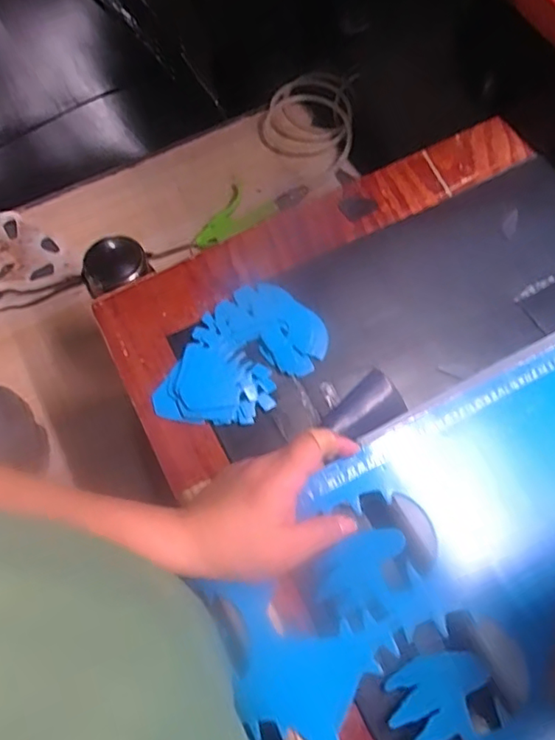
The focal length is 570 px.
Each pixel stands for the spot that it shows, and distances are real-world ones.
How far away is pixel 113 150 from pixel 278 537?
97.8cm

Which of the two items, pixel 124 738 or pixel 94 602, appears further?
pixel 94 602

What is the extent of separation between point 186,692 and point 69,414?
1.820 feet

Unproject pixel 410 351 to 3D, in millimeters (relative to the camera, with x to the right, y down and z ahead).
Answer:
(111, -17, 486)

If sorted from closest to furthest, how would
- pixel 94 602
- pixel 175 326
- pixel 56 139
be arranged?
pixel 94 602 → pixel 175 326 → pixel 56 139

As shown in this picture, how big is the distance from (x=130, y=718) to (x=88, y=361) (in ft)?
2.00

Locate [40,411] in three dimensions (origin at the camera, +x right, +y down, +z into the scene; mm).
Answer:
(-325, 56, 756)

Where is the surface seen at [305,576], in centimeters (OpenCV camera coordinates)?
(1.8, 14.6, 40.7)

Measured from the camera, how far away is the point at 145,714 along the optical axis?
225 mm

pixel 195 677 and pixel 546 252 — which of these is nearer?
pixel 195 677

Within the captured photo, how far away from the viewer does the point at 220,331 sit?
487 mm

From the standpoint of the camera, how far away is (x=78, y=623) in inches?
8.81

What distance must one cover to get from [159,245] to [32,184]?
41.6cm

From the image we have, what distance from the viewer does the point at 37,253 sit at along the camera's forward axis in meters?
0.78

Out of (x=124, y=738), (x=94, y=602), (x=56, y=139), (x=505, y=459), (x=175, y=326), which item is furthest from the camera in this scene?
(x=56, y=139)

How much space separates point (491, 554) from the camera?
0.39m

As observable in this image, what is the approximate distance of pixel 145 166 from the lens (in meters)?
0.88

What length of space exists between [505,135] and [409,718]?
0.53m

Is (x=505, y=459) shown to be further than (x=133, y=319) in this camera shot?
No

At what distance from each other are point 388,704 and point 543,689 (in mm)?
95

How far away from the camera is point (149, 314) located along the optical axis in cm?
50.5

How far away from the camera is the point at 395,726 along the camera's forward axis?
0.37 metres

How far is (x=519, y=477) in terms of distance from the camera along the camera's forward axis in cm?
41.3
